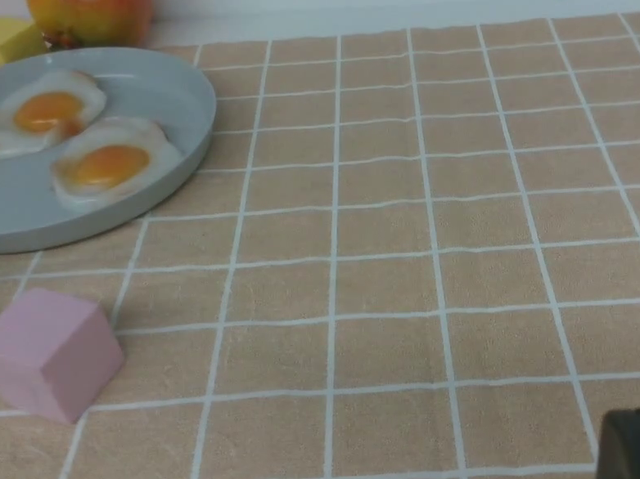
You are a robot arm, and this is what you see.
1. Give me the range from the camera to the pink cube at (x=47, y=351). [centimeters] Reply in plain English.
The pink cube at (x=47, y=351) has a depth from the camera of 26.7 cm.
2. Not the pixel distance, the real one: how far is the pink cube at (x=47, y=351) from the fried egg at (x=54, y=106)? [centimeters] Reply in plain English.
The pink cube at (x=47, y=351) and the fried egg at (x=54, y=106) sit about 23.3 cm from each other.
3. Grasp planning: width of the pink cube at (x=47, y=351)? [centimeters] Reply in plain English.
Measured across, the pink cube at (x=47, y=351) comes to 4.7 cm.
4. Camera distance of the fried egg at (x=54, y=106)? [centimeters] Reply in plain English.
The fried egg at (x=54, y=106) lies at roughly 44.5 cm from the camera.
